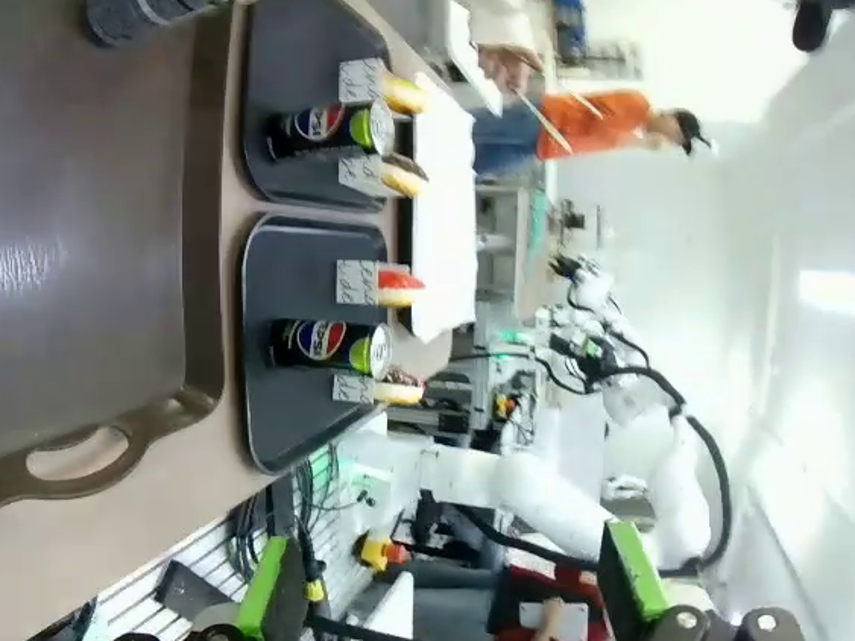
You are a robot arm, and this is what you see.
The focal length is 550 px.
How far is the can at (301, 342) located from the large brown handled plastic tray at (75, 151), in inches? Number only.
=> 10.6
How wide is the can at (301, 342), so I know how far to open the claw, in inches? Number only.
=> 1.7
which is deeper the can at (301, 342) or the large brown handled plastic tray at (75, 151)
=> can
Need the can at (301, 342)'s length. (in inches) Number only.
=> 4.7
